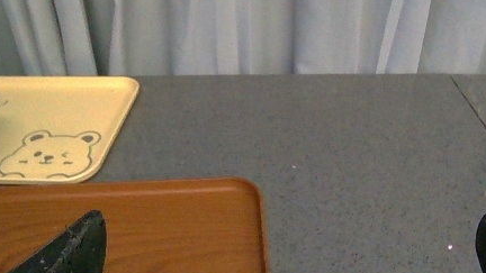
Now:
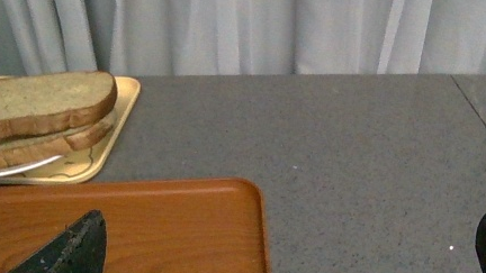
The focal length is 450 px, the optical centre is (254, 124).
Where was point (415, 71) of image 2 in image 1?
[414, 70]
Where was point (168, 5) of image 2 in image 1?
[167, 4]
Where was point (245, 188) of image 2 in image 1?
[244, 187]
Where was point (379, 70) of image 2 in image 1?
[378, 69]
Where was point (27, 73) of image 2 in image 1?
[26, 73]
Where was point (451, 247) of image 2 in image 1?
[450, 247]
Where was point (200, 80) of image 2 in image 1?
[199, 80]
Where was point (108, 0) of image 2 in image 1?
[107, 0]
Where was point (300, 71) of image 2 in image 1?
[299, 71]
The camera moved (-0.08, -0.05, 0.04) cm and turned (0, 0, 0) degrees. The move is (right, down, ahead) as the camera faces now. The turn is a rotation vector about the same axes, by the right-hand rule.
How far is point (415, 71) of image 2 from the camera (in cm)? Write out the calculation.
Same point in image 1: (414, 70)
Lens distortion: small
With the camera's turn undone = (414, 70) rotated by (0, 0, 0) degrees = (414, 70)
Parallax in x = 414 - 415 = -1 px, too small to triangulate
Depth by eye ~ 67.1 cm
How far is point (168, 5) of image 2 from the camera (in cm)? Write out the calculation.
Same point in image 1: (167, 4)
Lens distortion: small
With the camera's turn undone = (167, 4) rotated by (0, 0, 0) degrees = (167, 4)
Parallax in x = 167 - 168 = -1 px, too small to triangulate
Depth by eye ~ 63.4 cm
